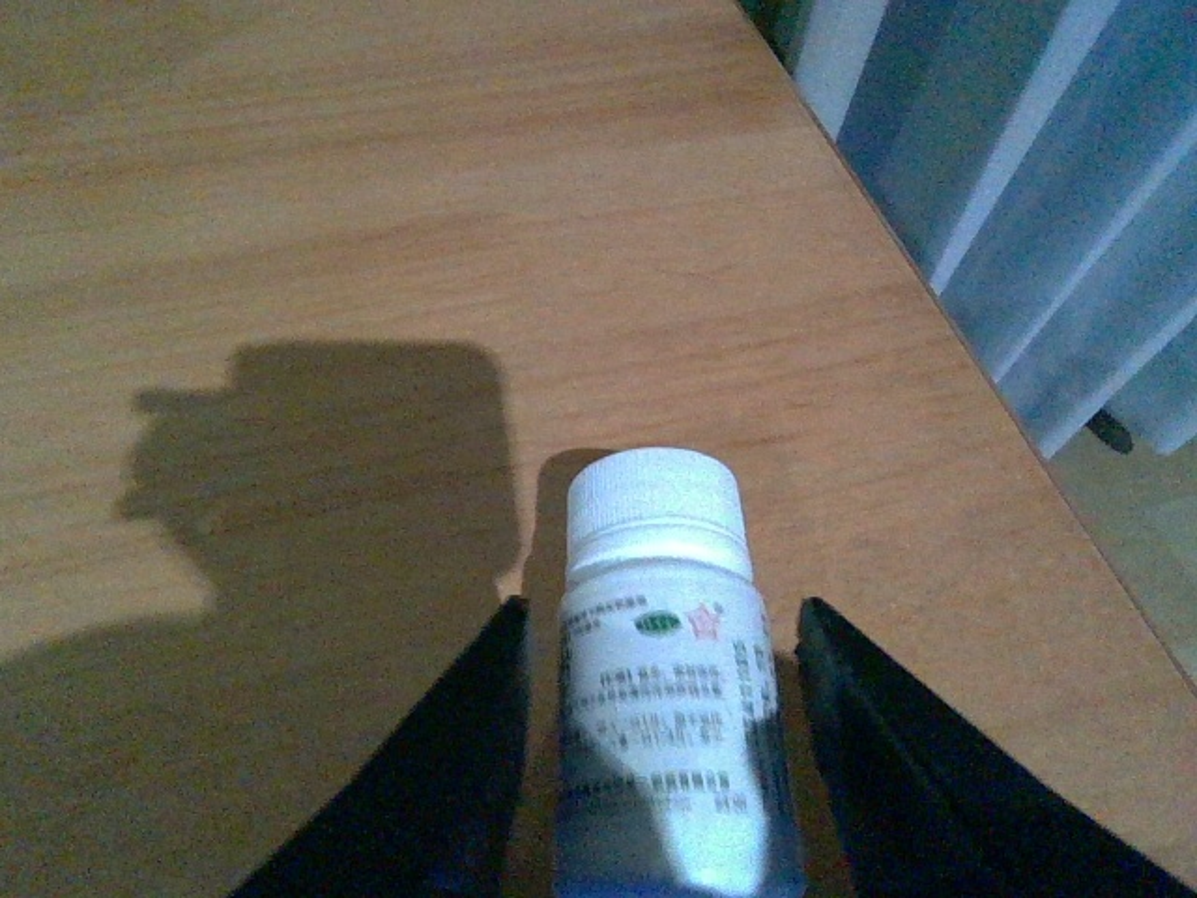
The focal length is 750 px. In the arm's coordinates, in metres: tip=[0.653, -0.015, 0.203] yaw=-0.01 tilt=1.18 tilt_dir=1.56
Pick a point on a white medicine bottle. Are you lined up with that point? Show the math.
White medicine bottle: at (659, 655)
Spot straight below the gripper: (657, 624)
Gap right in the picture ≈ -0.001 m
Gap up in the picture ≈ -0.008 m
Picture right, in the arm's axes = (cos(yaw), sin(yaw)) = (cos(-0.01), sin(-0.01)) = (1.000, -0.010)
Picture up, in the arm's axes = (-sin(yaw), cos(yaw)) = (0.010, 1.000)
Move = gap right × picture right + gap up × picture up = -0.001 × (1.000, -0.010) + (-0.008) × (0.010, 1.000) = (-0.001, -0.008) m
Goal = tip + move = (0.653, -0.015) + (-0.001, -0.008) = (0.652, -0.023) m
Length of the move = √((-0.001)² + (-0.008)²) = 0.008 m
Lined up (within 0.02 m)? 0.008 < 0.02, so yes
